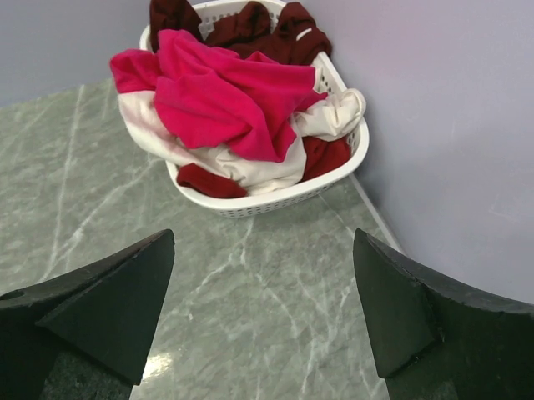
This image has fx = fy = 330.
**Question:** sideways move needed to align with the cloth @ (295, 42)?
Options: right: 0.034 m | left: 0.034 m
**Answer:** right: 0.034 m

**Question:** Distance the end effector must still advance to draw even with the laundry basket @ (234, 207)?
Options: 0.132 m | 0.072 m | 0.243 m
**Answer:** 0.132 m

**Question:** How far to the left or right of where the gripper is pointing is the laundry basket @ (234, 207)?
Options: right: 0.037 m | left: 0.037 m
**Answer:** left: 0.037 m

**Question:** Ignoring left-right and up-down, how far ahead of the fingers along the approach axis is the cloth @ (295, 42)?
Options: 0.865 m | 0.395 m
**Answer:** 0.395 m

